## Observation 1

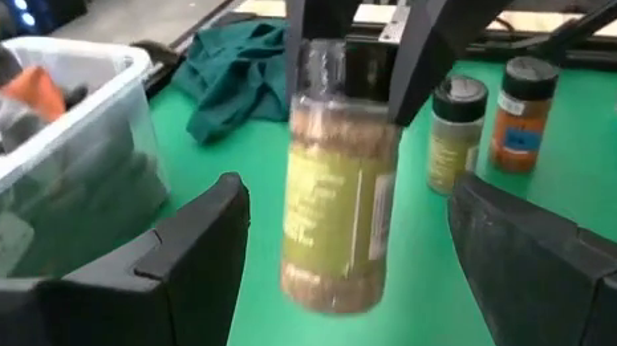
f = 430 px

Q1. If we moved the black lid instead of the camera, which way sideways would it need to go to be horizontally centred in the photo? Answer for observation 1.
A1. Left.

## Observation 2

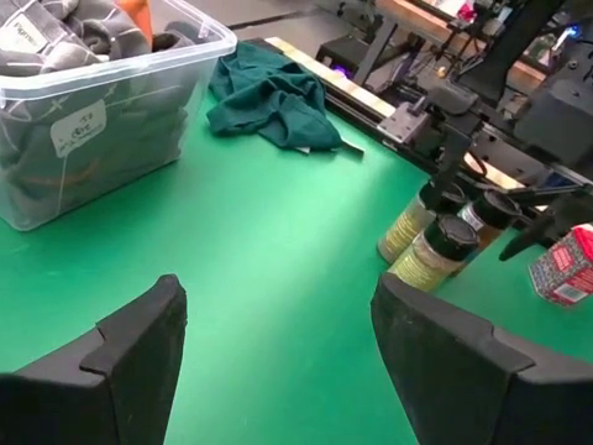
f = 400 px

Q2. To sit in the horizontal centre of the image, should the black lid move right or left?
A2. Left.

